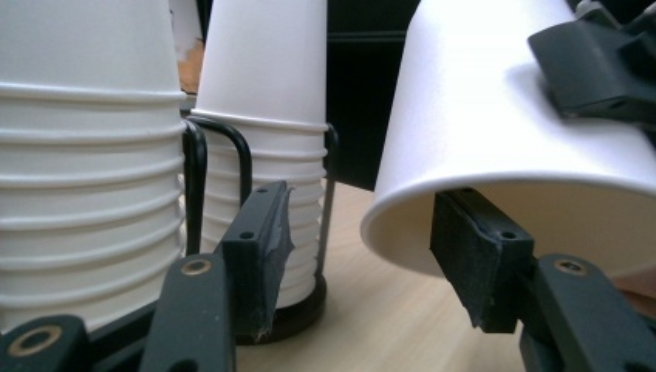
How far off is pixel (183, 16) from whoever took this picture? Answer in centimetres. 208.6
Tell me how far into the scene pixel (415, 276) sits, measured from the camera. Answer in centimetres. 30.1
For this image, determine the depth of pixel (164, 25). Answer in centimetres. 13.8
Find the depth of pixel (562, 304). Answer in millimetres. 56
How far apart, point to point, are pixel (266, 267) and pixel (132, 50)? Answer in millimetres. 98
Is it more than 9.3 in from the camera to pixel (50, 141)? no
